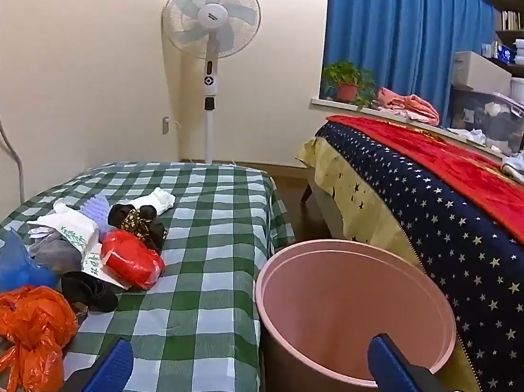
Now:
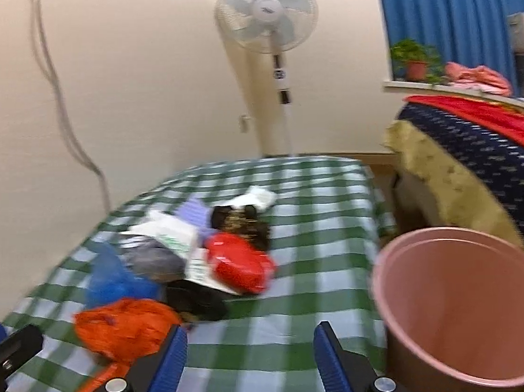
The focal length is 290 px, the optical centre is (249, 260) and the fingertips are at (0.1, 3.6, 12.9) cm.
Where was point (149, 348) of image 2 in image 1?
[43, 331]
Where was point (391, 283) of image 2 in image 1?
[275, 287]
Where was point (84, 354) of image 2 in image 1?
out of view
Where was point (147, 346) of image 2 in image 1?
[41, 330]
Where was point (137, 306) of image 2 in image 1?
[35, 292]
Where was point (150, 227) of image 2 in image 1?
[55, 219]
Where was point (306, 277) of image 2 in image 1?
[192, 277]
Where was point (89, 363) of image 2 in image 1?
out of view
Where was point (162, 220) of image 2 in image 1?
[66, 213]
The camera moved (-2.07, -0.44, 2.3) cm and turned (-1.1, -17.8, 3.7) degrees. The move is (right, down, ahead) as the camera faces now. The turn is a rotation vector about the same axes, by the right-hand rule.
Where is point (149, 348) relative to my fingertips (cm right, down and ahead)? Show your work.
In image 1: (43, 331)
Lens distortion: too large to triangulate
Estimated depth ≈ 19.3 cm
Right of the camera ≈ -7.2 cm
Down from the camera ≈ 6.3 cm
Offset = (right, down, depth) − fingertips = (-7.2, 6.3, 19.3) − (0.1, 3.6, 12.9) = (-7.3, 2.7, 6.4) cm
Between the fingers? no
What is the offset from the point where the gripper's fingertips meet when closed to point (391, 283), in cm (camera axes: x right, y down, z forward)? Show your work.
In image 1: (275, 287)
Lens distortion: too large to triangulate
Estimated depth ≈ 31.6 cm
Right of the camera ≈ 17.0 cm
Down from the camera ≈ 2.8 cm
Offset = (right, down, depth) − fingertips = (17.0, 2.8, 31.6) − (0.1, 3.6, 12.9) = (16.9, -0.8, 18.7) cm
Between the fingers? no
